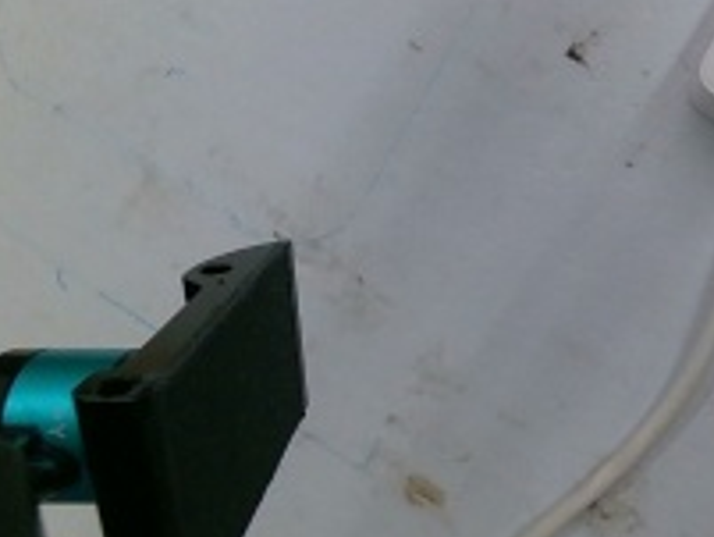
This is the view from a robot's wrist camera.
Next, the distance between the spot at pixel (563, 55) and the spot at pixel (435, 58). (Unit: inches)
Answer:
1.8
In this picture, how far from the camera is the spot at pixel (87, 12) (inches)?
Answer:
12.9
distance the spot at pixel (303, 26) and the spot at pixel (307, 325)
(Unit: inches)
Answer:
4.3
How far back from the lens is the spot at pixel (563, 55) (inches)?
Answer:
10.3
